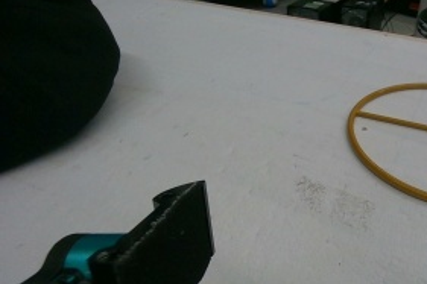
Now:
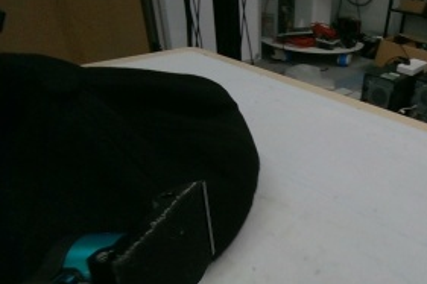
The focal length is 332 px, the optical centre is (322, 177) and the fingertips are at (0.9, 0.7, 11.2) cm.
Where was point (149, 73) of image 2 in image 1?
out of view
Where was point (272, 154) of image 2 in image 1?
[152, 55]
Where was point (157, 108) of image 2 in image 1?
out of view
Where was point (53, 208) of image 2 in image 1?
out of view
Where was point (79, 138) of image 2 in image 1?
out of view
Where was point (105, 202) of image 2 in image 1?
out of view
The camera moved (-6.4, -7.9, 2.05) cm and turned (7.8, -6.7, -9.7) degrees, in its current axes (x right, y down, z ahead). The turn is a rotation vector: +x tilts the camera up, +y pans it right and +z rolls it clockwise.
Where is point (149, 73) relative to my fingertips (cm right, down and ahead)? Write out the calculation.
Match in image 1: out of view, so can't triangulate
Depth ≈ 23.6 cm
Right of the camera = (x - centre x) * depth / focal length = (149 - 322) * 23.6 / 332 = -12.3 cm
Down from the camera = (y - centre y) * depth / focal length = (73 - 177) * 23.6 / 332 = -7.4 cm
Offset = (right, down, depth) - fingertips = (-12.3, -7.4, 23.6) - (0.9, 0.7, 11.2) = (-13.2, -8.1, 12.4) cm
Between the fingers? no
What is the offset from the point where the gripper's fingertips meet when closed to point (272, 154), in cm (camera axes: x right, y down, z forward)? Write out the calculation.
Match in image 1: (152, 55)
Lens distortion: small
Without the rotation = (152, 55) rotated by (-7.8, 6.7, 9.7) degrees = (221, 87)
Shift in y = 87 - 154 = -67 px
Pixels from centre = 87 - 177 = -90 px
Depth = (focal length * move down - pixels from centre * move ahead) / shift = (332 * (-7.9) - (-90) * 2.05) / (-67) = (-2622.8 - (-184.5)) / (-67) = -2438.3 / (-67) = 36.4 cm
Right of the camera = (x - centre x) * depth / focal length = (272 - 322) * 36.4 / 332 = -5.5 cm
Down from the camera = (y - centre y) * depth / focal length = (154 - 177) * 36.4 / 332 = -2.5 cm
Offset = (right, down, depth) - fingertips = (-5.5, -2.5, 36.4) - (0.9, 0.7, 11.2) = (-6.4, -3.2, 25.2) cm
Between the fingers? no
